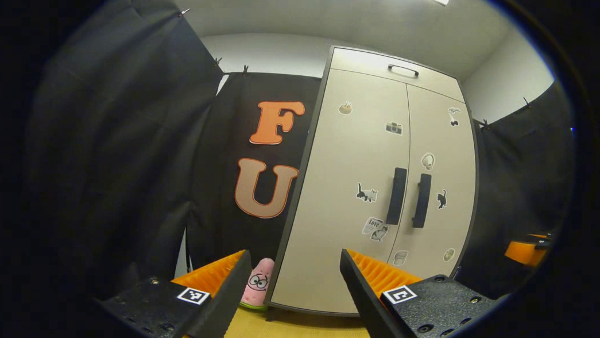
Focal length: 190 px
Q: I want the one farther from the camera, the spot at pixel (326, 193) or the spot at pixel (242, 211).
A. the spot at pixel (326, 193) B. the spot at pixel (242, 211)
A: B.
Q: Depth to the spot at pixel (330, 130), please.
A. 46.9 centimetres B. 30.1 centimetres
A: A.
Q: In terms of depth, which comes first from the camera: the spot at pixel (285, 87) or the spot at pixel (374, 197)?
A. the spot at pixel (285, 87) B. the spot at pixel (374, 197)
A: B.
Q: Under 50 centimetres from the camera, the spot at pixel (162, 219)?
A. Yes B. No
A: B.
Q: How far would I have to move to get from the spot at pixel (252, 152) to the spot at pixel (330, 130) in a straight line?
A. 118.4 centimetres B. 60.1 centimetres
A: B.
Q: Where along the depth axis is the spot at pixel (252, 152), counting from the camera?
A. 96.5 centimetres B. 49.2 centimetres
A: A.
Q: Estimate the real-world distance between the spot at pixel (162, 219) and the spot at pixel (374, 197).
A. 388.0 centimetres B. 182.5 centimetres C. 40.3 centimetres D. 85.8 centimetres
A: D.
